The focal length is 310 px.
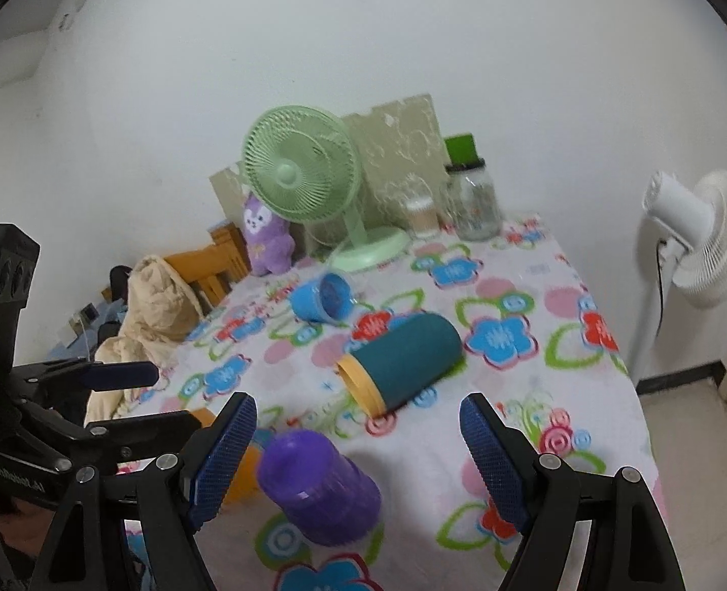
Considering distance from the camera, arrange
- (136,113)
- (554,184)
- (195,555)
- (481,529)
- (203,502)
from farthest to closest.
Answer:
(136,113)
(554,184)
(481,529)
(203,502)
(195,555)

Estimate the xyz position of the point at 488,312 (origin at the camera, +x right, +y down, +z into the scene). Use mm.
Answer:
(150, 18, 354)

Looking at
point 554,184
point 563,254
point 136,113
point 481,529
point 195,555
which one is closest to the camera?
point 195,555

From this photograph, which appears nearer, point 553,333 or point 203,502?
point 203,502

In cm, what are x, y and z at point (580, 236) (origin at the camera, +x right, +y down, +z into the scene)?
(49.7, -14.2, 58.3)

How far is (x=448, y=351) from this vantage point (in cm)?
27.6

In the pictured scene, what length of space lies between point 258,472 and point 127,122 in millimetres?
1107

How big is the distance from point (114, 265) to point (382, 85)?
126.6 cm

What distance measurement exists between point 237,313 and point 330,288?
26.9 centimetres

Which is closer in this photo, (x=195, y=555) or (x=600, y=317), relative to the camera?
(x=195, y=555)

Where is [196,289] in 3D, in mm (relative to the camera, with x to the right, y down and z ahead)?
(-571, -26, 962)

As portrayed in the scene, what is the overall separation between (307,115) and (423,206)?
0.929 ft

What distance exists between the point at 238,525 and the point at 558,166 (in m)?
0.778

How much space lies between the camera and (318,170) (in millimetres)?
462

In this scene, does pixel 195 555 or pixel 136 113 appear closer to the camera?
pixel 195 555

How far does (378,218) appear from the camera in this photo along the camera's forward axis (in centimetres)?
70.6

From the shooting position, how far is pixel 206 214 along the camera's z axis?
810 millimetres

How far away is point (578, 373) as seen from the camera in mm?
230

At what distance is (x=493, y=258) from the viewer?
18.05 inches

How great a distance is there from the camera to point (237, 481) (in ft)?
0.711

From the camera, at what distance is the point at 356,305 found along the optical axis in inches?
18.51

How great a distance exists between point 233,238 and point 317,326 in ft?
1.569

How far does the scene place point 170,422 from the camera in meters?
0.106
